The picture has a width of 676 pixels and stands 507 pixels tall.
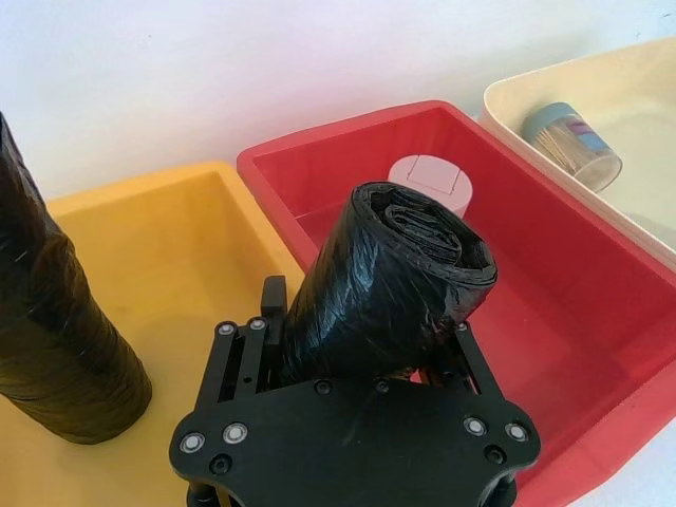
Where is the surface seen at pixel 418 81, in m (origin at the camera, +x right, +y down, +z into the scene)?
(0.076, -0.161, 0.384)

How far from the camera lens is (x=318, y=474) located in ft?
0.325

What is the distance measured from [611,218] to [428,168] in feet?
0.412

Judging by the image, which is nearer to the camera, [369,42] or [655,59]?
[369,42]

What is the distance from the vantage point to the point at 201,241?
283mm

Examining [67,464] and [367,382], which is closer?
[367,382]

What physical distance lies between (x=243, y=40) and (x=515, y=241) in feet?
0.803

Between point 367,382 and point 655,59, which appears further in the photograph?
point 655,59

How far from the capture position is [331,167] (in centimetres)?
31.7

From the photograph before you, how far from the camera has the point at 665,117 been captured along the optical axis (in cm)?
52.9

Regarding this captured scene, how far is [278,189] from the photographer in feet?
0.994

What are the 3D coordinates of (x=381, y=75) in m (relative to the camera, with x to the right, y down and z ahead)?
(0.038, -0.153, 0.352)

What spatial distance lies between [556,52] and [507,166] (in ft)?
0.911

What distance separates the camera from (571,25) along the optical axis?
46.5 cm

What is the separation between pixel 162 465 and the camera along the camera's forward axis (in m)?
0.201

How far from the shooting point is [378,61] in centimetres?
34.0

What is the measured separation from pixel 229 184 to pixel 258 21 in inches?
4.22

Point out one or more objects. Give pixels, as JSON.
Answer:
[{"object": "garbage bag", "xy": [390, 275]}]
